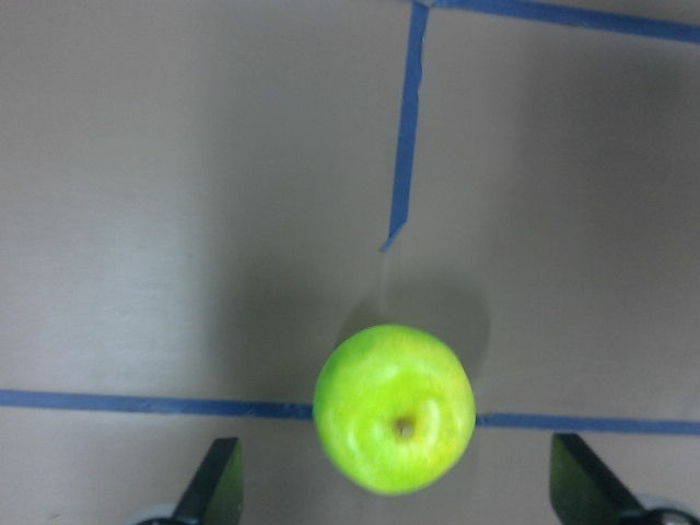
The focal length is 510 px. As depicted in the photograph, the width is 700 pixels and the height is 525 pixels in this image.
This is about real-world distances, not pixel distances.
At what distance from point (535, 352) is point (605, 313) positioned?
53 millimetres

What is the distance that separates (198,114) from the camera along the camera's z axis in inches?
11.61

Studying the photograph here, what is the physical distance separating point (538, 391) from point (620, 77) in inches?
8.18

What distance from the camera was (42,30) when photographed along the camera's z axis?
27.9 cm

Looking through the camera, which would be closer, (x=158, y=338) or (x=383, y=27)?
(x=383, y=27)

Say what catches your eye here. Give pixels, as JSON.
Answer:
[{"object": "apple", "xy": [394, 408]}]

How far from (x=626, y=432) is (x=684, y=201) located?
0.541 ft

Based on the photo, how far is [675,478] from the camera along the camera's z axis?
376 mm

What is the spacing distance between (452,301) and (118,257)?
0.685 feet

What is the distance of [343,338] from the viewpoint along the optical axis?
0.331m

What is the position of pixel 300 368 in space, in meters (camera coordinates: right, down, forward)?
(-0.038, 0.069, 0.332)

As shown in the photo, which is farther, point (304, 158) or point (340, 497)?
point (340, 497)

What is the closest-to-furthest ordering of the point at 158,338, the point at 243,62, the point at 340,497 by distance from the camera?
1. the point at 243,62
2. the point at 158,338
3. the point at 340,497

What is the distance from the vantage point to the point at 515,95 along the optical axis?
0.307m

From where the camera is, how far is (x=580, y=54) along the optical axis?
0.999ft

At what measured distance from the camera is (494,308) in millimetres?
335

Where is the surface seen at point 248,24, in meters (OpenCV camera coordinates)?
(-0.062, -0.133, 0.287)

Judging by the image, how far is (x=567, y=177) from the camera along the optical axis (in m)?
0.320
